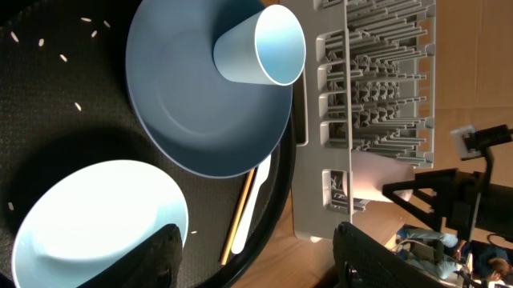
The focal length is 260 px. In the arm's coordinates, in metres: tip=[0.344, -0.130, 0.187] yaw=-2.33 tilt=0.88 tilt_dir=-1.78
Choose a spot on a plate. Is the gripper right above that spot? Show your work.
Plate: at (212, 119)
Going straight down, the gripper lands at: (104, 176)
Offset right in the image: about 0.117 m
Offset up in the image: about 0.054 m
Image right, in the arm's axes = (cos(yaw), sin(yaw)) = (cos(-2.33), sin(-2.33)) = (-0.688, -0.725)
Image up, in the arm's axes = (-sin(yaw), cos(yaw)) = (0.725, -0.688)
Move = offset right * image right + offset up * image up = 0.117 * (-0.688, -0.725) + 0.054 * (0.725, -0.688) = (-0.041, -0.122) m
New position = tip + move = (0.344, -0.130) + (-0.041, -0.122) = (0.303, -0.252) m
Distance to move = sqrt((-0.041)^2 + (-0.122)^2) = 0.129 m
Lined up (within 0.02 m)? 0.129 >= 0.02, so no
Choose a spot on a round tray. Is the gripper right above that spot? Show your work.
Round tray: at (70, 127)
Going straight down, the gripper lands at: (104, 176)
Offset right in the image: about -0.023 m
Offset up in the image: about 0.042 m
Image right, in the arm's axes = (cos(yaw), sin(yaw)) = (cos(-2.33), sin(-2.33)) = (-0.688, -0.725)
Image up, in the arm's axes = (-sin(yaw), cos(yaw)) = (0.725, -0.688)
Move = offset right * image right + offset up * image up = -0.023 * (-0.688, -0.725) + 0.042 * (0.725, -0.688) = (0.046, -0.012) m
New position = tip + move = (0.344, -0.130) + (0.046, -0.012) = (0.390, -0.142) m
Distance to move = sqrt(0.046^2 + (-0.012)^2) = 0.048 m
Lined up (within 0.02 m)? 0.048 >= 0.02, so no
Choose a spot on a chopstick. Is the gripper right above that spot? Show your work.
Chopstick: at (243, 198)
Going straight down, the gripper lands at: (104, 176)
Offset right in the image: about 0.164 m
Offset up in the image: about -0.047 m
Image right, in the arm's axes = (cos(yaw), sin(yaw)) = (cos(-2.33), sin(-2.33)) = (-0.688, -0.725)
Image up, in the arm's axes = (-sin(yaw), cos(yaw)) = (0.725, -0.688)
Move = offset right * image right + offset up * image up = 0.164 * (-0.688, -0.725) + (-0.047) * (0.725, -0.688) = (-0.147, -0.087) m
New position = tip + move = (0.344, -0.130) + (-0.147, -0.087) = (0.197, -0.217) m
Distance to move = sqrt((-0.147)^2 + (-0.087)^2) = 0.171 m
Lined up (within 0.02 m)? 0.171 >= 0.02, so no
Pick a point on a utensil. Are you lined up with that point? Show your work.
Utensil: at (262, 179)
Going straight down, the gripper lands at: (104, 176)
Offset right in the image: about 0.197 m
Offset up in the image: about -0.026 m
Image right, in the arm's axes = (cos(yaw), sin(yaw)) = (cos(-2.33), sin(-2.33)) = (-0.688, -0.725)
Image up, in the arm's axes = (-sin(yaw), cos(yaw)) = (0.725, -0.688)
Move = offset right * image right + offset up * image up = 0.197 * (-0.688, -0.725) + (-0.026) * (0.725, -0.688) = (-0.154, -0.125) m
New position = tip + move = (0.344, -0.130) + (-0.154, -0.125) = (0.190, -0.255) m
Distance to move = sqrt((-0.154)^2 + (-0.125)^2) = 0.198 m
Lined up (within 0.02 m)? 0.198 >= 0.02, so no
